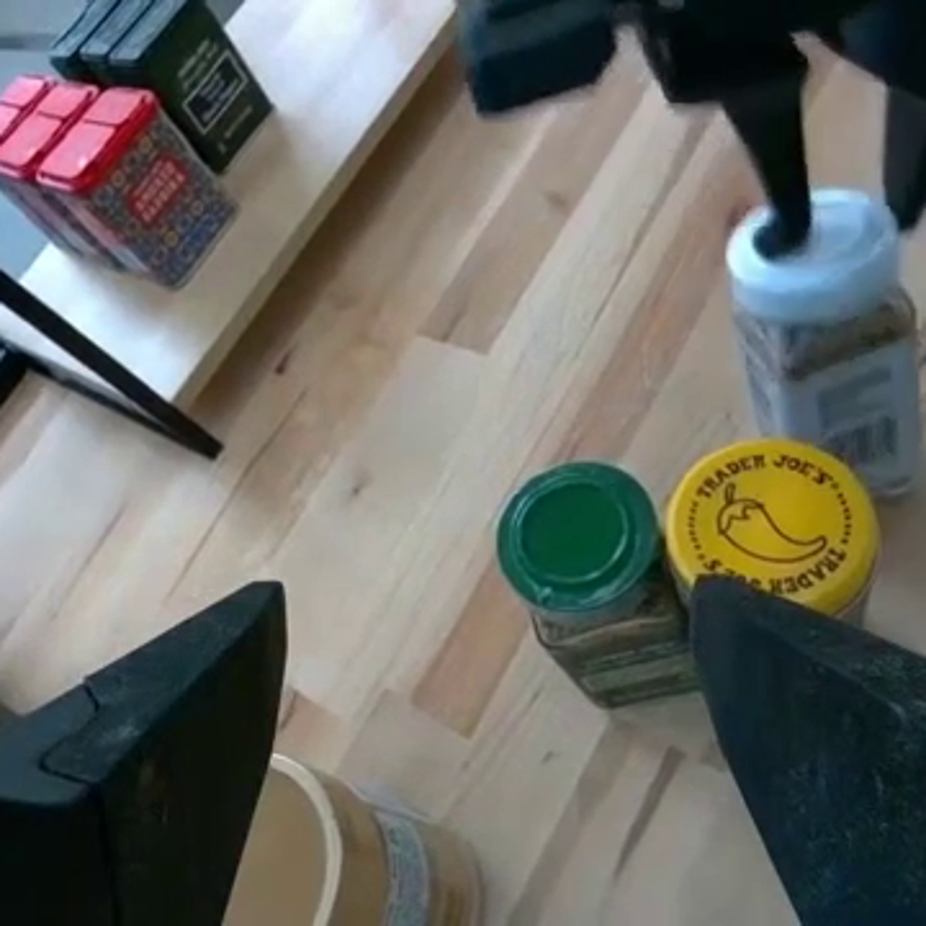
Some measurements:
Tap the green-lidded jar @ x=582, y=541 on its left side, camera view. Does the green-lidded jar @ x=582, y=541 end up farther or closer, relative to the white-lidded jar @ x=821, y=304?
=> closer
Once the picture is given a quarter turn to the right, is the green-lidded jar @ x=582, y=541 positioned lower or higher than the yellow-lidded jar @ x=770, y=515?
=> higher
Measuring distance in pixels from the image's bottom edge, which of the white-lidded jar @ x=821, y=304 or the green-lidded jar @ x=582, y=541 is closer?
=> the green-lidded jar
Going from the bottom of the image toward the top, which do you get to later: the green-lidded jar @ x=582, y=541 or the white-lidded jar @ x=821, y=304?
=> the white-lidded jar
